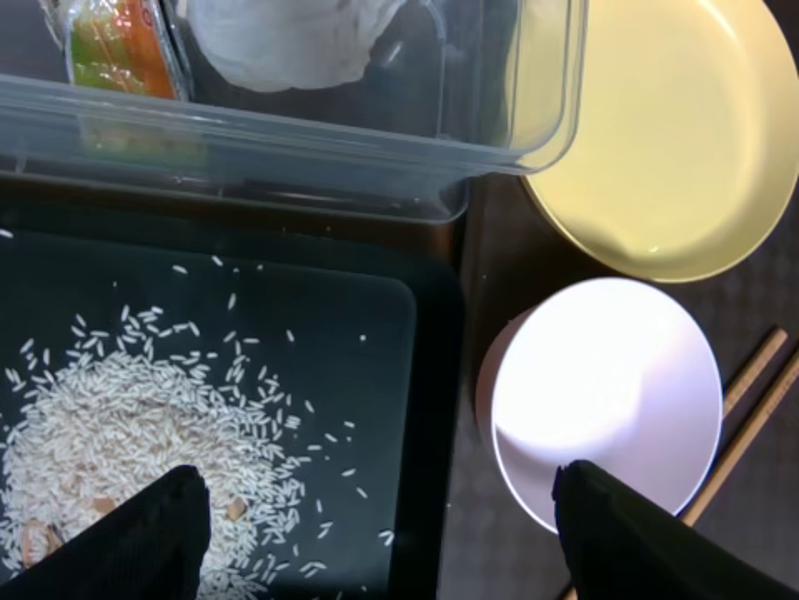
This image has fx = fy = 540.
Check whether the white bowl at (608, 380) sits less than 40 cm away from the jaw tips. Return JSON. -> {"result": true}
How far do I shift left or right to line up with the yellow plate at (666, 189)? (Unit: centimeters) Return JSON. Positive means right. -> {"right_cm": 16.4}
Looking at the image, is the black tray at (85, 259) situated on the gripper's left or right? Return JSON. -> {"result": "left"}
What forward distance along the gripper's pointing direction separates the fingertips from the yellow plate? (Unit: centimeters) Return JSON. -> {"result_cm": 23.2}
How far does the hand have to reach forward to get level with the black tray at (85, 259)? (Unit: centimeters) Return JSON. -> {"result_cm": 14.8}
